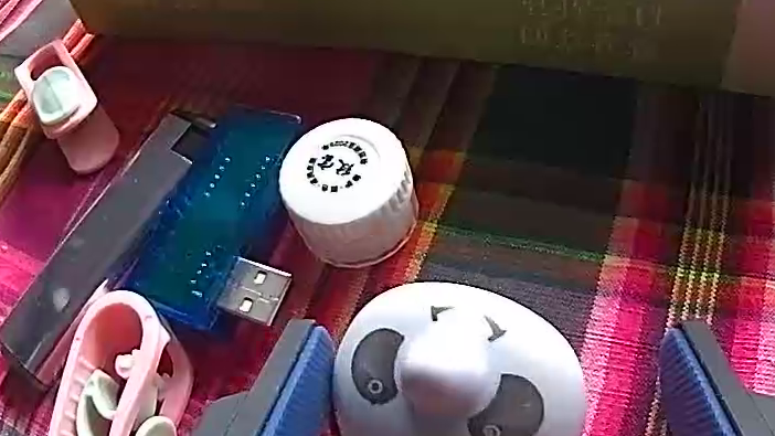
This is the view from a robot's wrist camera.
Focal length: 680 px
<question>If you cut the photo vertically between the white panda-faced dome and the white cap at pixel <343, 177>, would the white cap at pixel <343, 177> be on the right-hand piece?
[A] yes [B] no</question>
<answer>B</answer>
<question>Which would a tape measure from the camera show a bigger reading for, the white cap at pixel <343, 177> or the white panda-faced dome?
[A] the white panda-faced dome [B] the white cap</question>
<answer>B</answer>
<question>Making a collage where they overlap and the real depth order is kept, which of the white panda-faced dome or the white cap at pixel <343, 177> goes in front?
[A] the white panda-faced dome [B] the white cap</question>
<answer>A</answer>
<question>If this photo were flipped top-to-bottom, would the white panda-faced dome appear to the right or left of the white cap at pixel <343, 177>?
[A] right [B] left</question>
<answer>A</answer>
